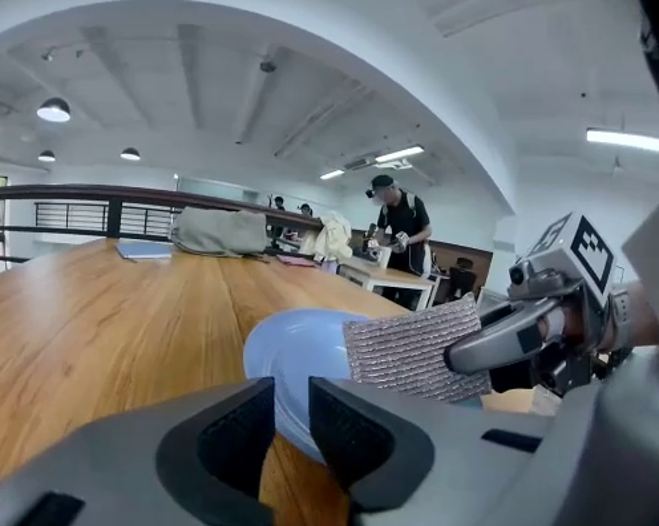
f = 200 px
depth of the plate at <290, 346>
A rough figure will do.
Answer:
21 cm
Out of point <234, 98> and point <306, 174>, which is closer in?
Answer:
point <234, 98>
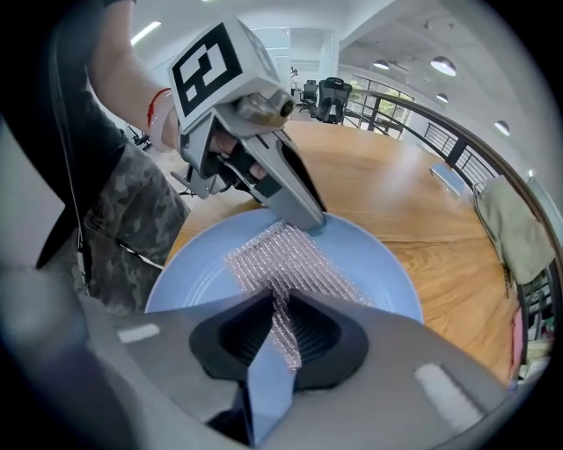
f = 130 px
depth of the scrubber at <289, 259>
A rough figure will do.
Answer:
13 cm
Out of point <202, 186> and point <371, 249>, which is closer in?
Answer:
point <371, 249>
